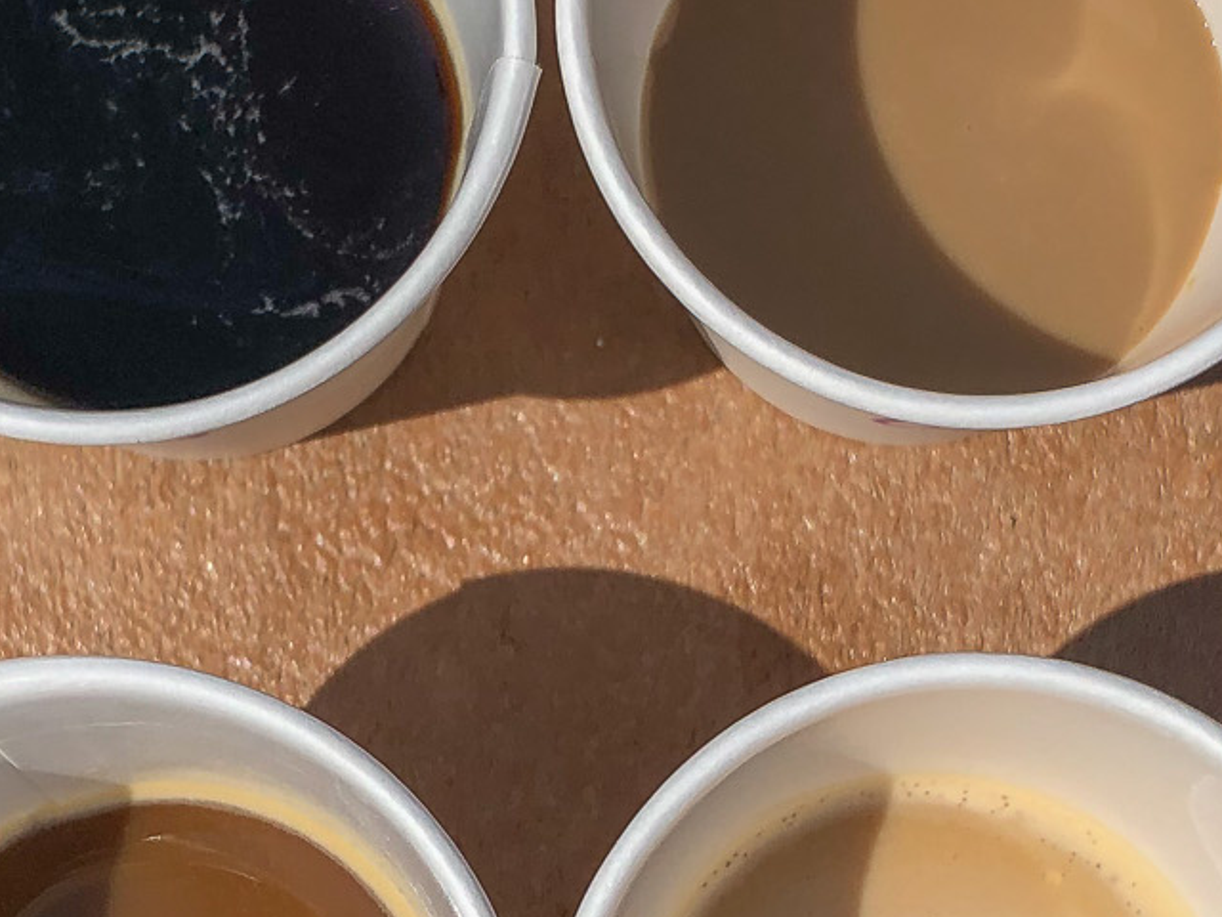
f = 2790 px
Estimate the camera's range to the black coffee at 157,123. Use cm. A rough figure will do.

Approx. 29 centimetres.

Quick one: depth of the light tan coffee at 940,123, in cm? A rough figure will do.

Approx. 29 centimetres.

